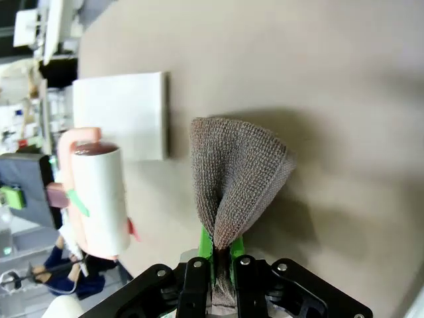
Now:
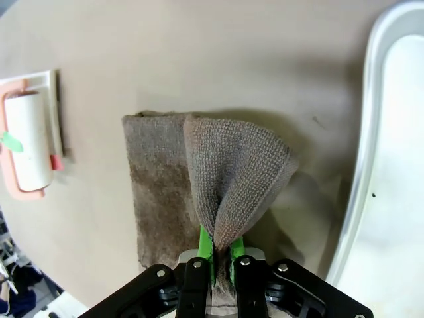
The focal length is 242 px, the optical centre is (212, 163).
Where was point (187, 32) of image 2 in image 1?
[305, 46]
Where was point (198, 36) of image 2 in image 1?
[317, 52]
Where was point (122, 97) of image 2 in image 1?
[236, 107]
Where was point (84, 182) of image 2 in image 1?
[187, 185]
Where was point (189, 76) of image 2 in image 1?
[307, 92]
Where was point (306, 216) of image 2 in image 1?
[405, 245]
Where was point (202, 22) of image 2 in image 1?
[320, 38]
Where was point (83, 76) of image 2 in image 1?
[195, 82]
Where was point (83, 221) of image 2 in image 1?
[179, 221]
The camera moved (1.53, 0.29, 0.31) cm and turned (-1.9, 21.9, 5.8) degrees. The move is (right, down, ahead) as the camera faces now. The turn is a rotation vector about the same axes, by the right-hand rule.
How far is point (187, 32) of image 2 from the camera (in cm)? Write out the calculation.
Same point in image 1: (305, 46)
Lens distortion: too large to triangulate
Depth by eye ≈ 15.4 cm
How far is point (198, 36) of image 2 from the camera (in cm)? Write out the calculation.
Same point in image 1: (317, 52)
Lens distortion: too large to triangulate
Depth by eye ≈ 15.2 cm
